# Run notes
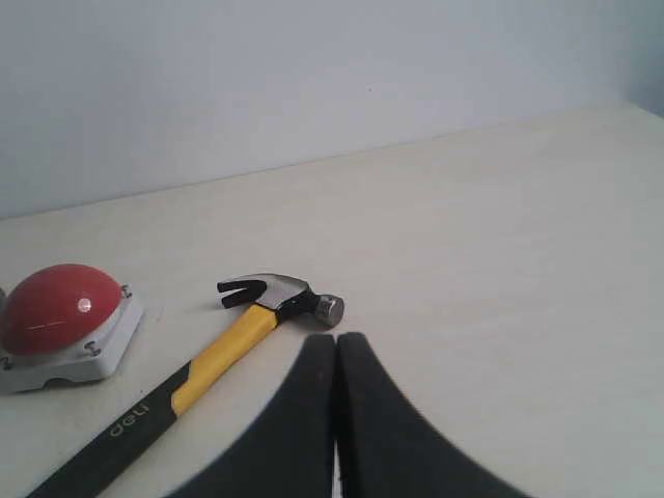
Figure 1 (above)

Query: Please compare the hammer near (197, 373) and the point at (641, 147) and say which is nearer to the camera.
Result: the hammer near (197, 373)
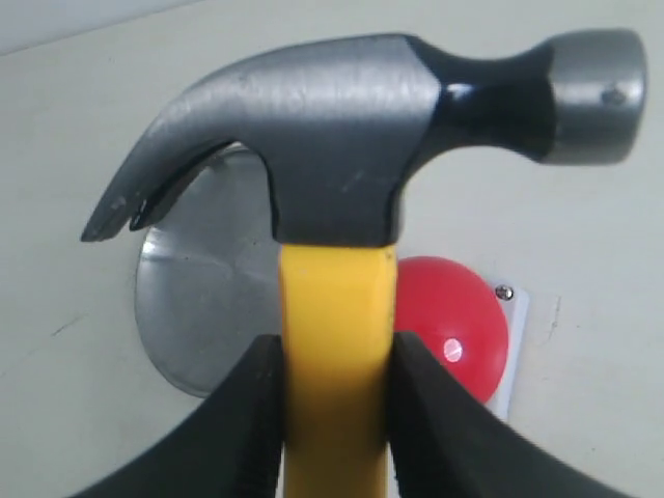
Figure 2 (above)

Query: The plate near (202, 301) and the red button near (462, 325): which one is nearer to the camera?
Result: the red button
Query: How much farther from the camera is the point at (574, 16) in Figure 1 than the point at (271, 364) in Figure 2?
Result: 0.536 m
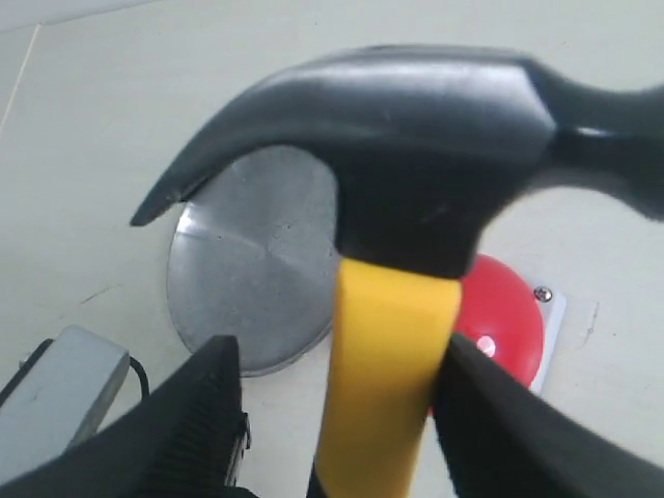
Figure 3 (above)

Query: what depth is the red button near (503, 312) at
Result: roughly 0.259 m
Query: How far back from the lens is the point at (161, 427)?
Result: roughly 0.079 m
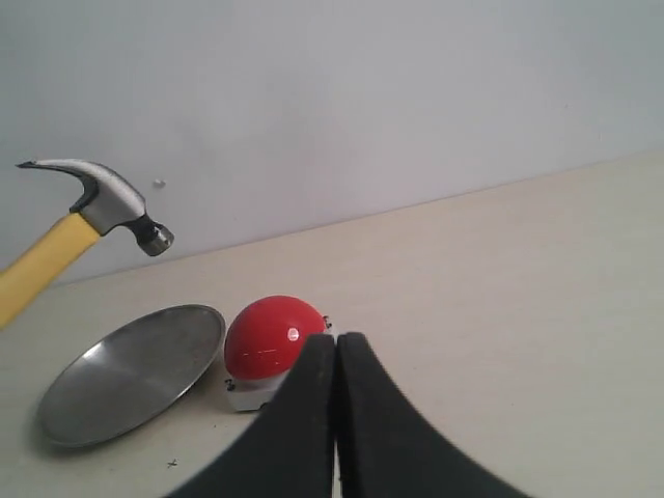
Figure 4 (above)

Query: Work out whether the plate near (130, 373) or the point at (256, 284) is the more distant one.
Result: the point at (256, 284)
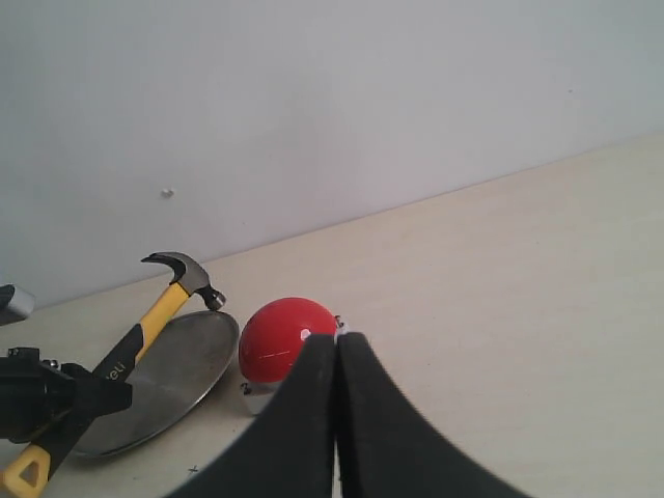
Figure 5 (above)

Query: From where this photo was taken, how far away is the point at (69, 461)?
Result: roughly 0.496 m
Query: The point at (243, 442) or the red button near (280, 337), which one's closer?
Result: the point at (243, 442)
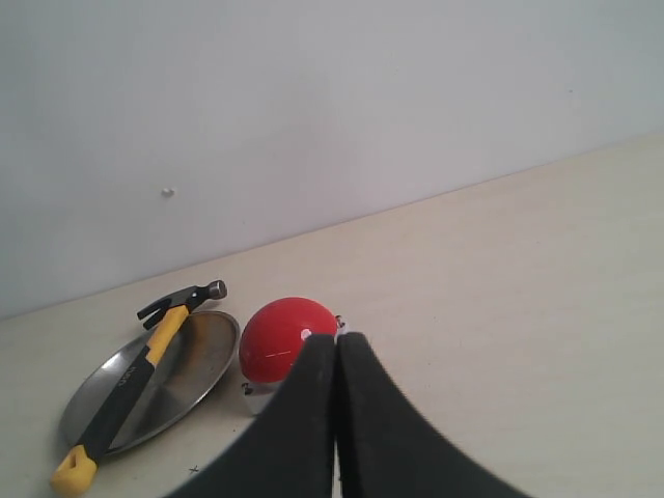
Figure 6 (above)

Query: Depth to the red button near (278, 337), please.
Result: roughly 0.427 m
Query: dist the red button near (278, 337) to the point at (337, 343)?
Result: roughly 0.327 m
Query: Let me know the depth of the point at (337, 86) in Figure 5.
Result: roughly 0.631 m
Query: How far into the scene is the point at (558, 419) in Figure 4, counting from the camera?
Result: roughly 0.337 m
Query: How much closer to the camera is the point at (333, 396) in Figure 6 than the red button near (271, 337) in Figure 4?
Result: 0.327 m
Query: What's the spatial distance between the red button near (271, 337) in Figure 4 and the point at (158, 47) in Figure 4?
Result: roughly 0.418 m
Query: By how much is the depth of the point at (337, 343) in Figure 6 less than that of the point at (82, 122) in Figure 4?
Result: 0.602 m
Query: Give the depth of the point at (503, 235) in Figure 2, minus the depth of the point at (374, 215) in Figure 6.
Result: -0.402 m
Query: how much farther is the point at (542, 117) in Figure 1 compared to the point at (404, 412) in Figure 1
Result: roughly 0.621 m
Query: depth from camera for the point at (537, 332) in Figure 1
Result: roughly 0.366 m
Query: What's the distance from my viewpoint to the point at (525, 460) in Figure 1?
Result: roughly 0.287 m
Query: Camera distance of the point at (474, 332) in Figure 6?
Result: roughly 0.433 m
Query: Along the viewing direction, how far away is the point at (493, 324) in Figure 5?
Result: roughly 0.432 m
